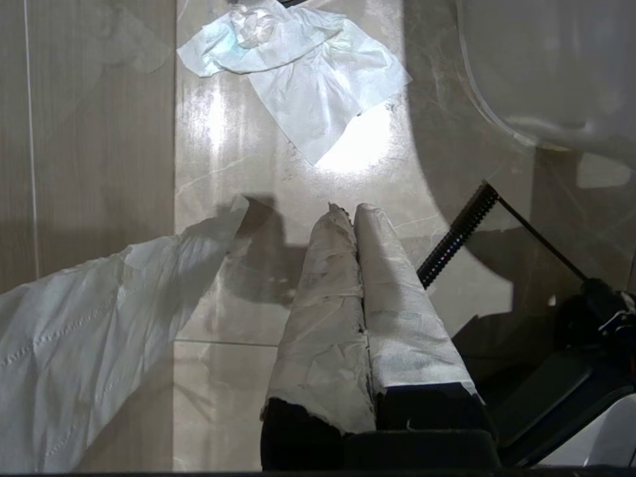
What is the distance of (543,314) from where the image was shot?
0.569 meters

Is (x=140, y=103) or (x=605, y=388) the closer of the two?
(x=605, y=388)

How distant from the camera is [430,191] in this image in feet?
1.804

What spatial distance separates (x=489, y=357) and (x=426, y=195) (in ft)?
0.767

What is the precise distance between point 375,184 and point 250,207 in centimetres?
16.3

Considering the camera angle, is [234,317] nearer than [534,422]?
No

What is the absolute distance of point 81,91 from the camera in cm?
32.3

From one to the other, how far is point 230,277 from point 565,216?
0.440m

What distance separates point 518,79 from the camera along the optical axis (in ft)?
1.494

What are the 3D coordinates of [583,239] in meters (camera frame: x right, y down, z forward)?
(0.342, 0.002, 0.557)

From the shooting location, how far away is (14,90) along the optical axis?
0.823 feet

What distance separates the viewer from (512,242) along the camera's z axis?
1.828ft

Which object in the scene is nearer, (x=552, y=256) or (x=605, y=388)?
(x=605, y=388)

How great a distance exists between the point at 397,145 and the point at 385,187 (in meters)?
0.054

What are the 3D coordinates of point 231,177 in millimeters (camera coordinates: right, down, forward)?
(-110, -78, 552)

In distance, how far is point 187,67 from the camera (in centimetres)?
53.2

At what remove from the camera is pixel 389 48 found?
0.536 m

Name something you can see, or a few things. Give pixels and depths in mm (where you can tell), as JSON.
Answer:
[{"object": "white sheet", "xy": [19, 371]}, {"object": "crumpled tissue", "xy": [297, 66], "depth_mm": 529}]
